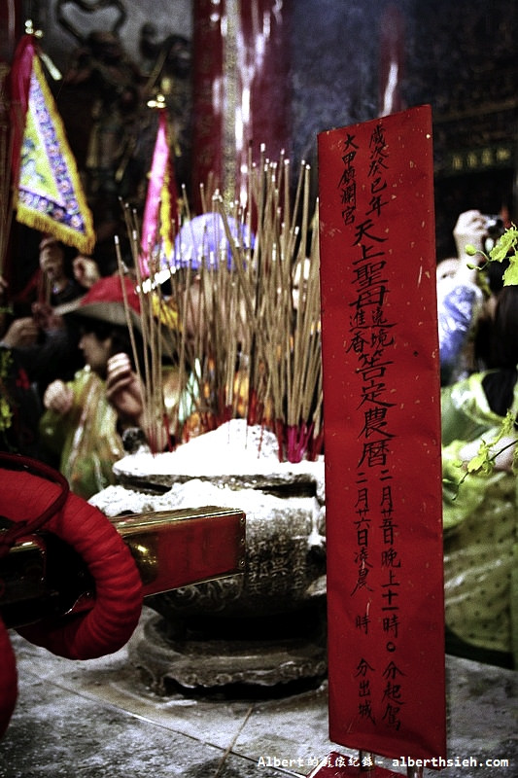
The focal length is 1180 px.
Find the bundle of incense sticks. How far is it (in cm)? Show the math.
Position in the image: (245, 319)
Edges: (230, 418), (262, 150)
Size in the image = sqrt((262 - 230)**2 + (418 - 150)**2) = 270 px
True size ~ 33.5 cm
Depth = focal length * true size / size in the image = 1180 * 33.5 / 270 = 146.4 cm
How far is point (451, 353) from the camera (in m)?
1.684
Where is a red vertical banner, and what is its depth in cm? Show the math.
Position in the image: (381, 437)
Edges: (376, 121), (391, 753)
Size in the image = sqrt((391 - 376)**2 + (753 - 121)**2) = 632 px
True size ~ 57.5 cm
Depth = focal length * true size / size in the image = 1180 * 57.5 / 632 = 107.4 cm
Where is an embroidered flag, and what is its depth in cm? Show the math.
Position in the image: (44, 158)
Edges: (22, 37), (65, 243)
Size in the image = sqrt((65 - 22)**2 + (243 - 37)**2) = 210 px
True size ~ 35.3 cm
Depth = focal length * true size / size in the image = 1180 * 35.3 / 210 = 198.4 cm
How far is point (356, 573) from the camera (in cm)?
108.6
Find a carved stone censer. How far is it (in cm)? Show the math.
Position in the image: (271, 576)
Edges: (221, 428), (248, 683)
Size in the image = sqrt((248 - 221)**2 + (683 - 428)**2) = 256 px
True size ~ 30.1 cm
Depth = focal length * true size / size in the image = 1180 * 30.1 / 256 = 138.7 cm
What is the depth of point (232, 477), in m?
1.378
